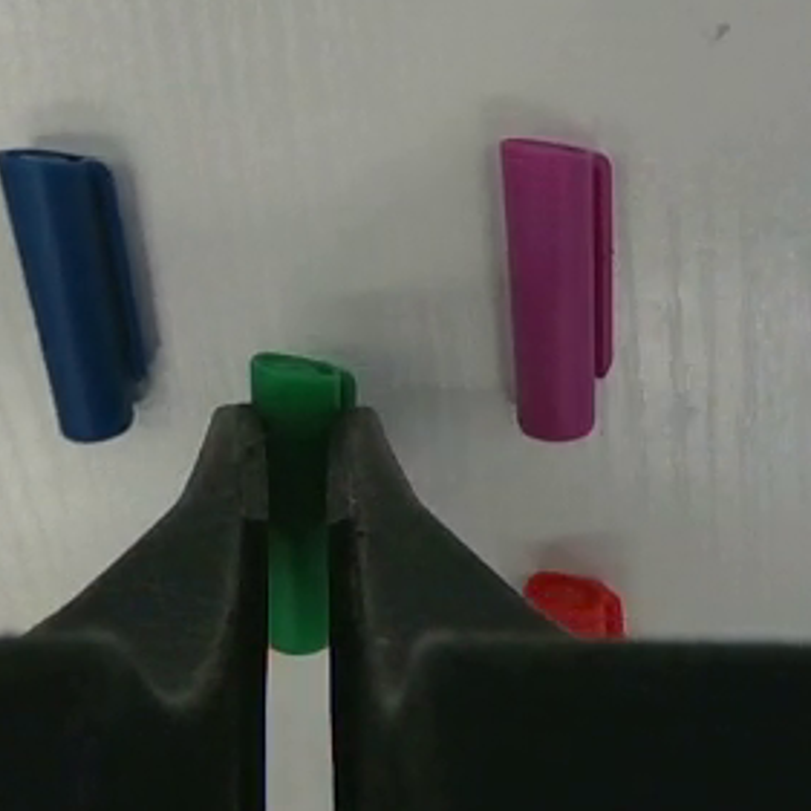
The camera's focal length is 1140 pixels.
Horizontally in the image, the magenta cap at x=555, y=284 is, relative to the green bullet-shaped cap at x=301, y=385, to the right.
The side of the image the blue cap at x=70, y=287 must move toward to reach the green bullet-shaped cap at x=301, y=385 is the right.
